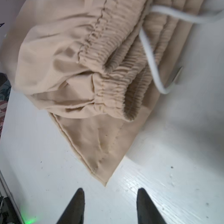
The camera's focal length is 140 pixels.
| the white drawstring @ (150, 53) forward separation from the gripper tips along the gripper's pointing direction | 0.07 m |
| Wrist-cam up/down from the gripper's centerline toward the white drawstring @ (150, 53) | up |
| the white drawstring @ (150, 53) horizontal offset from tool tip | right: 0.04 m |
